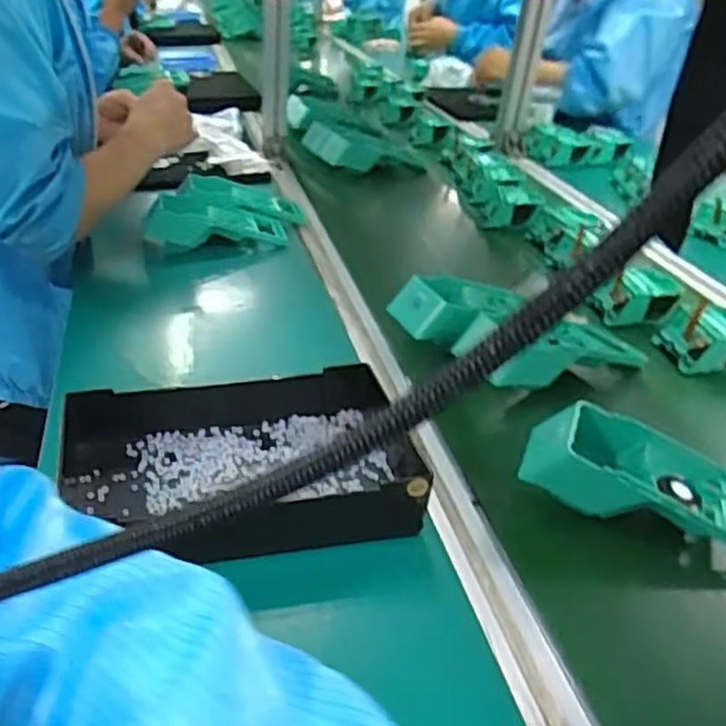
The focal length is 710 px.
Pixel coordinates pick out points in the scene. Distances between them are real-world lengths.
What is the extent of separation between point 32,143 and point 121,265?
0.725 ft

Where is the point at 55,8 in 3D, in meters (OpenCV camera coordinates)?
(-0.349, -0.387, 0.818)

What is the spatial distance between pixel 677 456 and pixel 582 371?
0.195 meters

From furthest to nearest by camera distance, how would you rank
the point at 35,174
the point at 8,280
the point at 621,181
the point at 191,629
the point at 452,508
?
1. the point at 621,181
2. the point at 8,280
3. the point at 35,174
4. the point at 452,508
5. the point at 191,629

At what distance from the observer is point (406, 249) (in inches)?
56.81

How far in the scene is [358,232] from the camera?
4.789 ft

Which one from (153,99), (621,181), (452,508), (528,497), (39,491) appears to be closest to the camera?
(39,491)

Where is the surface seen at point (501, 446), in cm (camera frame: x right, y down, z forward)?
(11.7, 8.0, 64.9)

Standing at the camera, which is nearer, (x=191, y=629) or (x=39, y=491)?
(x=191, y=629)

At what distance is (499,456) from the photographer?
0.638m

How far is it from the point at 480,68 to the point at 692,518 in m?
1.429

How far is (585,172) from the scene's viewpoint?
1.427m

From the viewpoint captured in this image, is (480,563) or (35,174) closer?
(480,563)

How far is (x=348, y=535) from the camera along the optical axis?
0.499 meters

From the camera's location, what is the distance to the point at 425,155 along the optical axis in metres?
1.498

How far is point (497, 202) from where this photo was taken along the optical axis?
44.65 inches

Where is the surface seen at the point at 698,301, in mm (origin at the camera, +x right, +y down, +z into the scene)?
(343, -52, 833)

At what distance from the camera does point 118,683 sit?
219mm

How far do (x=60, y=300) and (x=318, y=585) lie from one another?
0.617 m

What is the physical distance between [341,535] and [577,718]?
0.607 feet

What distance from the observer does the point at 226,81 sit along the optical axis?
195.2 centimetres

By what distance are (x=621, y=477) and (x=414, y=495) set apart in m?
0.155

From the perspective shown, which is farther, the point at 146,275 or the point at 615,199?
the point at 615,199
